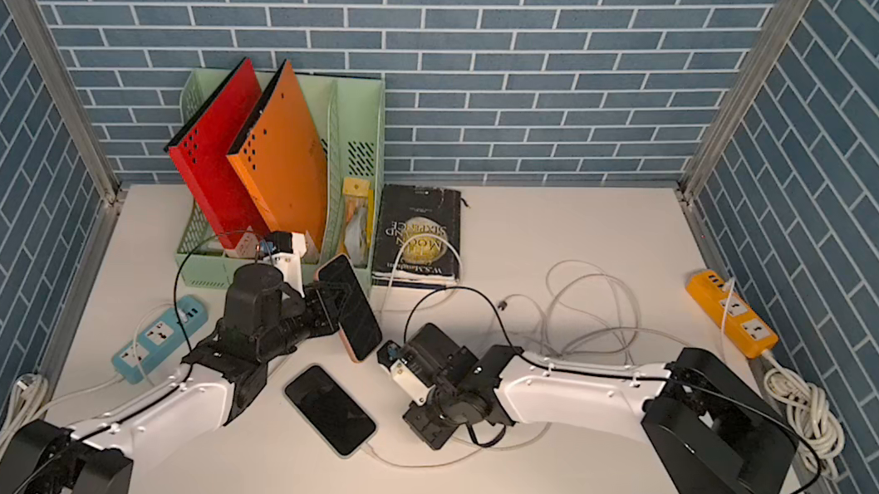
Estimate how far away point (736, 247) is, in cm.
113.8
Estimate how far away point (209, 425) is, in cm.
62.4
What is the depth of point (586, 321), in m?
1.037
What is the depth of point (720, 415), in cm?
53.0
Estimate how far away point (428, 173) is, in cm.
125.3
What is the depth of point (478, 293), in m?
0.804
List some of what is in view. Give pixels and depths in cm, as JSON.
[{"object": "phone with blue case", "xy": [343, 423], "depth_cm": 91.1}, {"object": "orange folder", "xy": [277, 152], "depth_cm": 89.5}, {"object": "green plastic file organizer", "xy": [201, 253], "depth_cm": 111.7}, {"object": "orange power strip", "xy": [711, 291], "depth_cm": 104.4}, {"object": "yellow item in organizer", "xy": [358, 197], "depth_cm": 118.8}, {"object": "red folder", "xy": [199, 152], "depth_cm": 88.7}]
